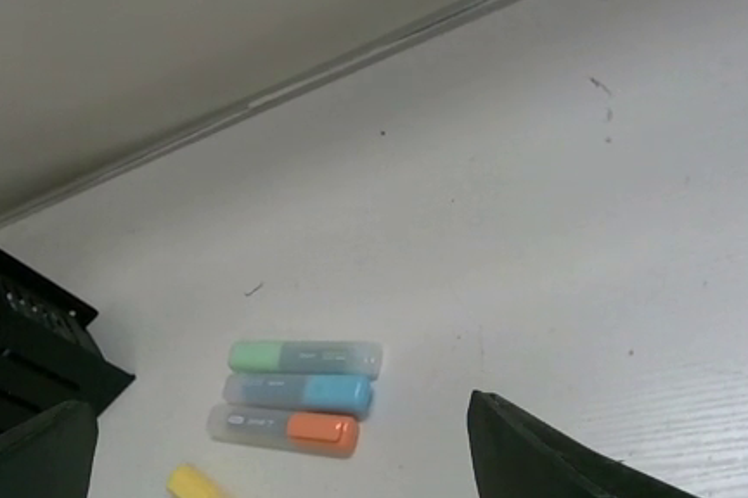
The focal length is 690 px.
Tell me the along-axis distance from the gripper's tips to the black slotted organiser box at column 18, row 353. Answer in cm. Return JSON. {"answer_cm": 22.3}
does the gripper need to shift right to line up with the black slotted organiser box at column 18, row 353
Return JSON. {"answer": false}
